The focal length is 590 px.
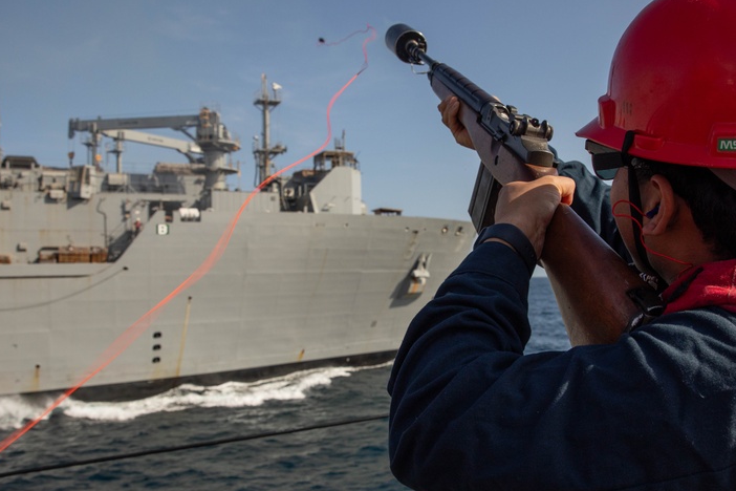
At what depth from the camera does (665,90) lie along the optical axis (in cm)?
108

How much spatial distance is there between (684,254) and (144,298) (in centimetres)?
1595

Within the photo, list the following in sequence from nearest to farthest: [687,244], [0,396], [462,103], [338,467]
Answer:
[687,244] < [462,103] < [338,467] < [0,396]

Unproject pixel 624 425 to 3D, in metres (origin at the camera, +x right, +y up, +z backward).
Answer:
(0.35, -0.25, -0.77)

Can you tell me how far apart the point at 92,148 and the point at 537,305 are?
5367 centimetres

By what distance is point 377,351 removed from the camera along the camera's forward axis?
62.7ft

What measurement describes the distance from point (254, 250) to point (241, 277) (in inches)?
31.9

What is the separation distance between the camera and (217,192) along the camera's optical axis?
18.3m

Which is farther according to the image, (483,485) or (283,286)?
(283,286)

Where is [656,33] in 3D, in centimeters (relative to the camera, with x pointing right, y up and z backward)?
(56, 41, -110)

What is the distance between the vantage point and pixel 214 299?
16.1m

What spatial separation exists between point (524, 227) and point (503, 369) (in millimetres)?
431

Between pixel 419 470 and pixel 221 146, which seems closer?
pixel 419 470

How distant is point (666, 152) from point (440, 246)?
18051 millimetres

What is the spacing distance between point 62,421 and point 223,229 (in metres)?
5.94

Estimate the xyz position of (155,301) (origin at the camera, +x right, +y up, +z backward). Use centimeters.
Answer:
(-548, -148, -1576)

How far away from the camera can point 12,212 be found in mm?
16874

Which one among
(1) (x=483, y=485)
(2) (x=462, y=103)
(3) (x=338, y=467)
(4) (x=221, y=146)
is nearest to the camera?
(1) (x=483, y=485)

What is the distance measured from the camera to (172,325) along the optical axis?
52.3ft

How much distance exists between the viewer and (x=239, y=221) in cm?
1584

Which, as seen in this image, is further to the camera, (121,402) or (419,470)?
(121,402)

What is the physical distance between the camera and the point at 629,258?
1.65 m

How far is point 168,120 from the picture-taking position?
70.6ft
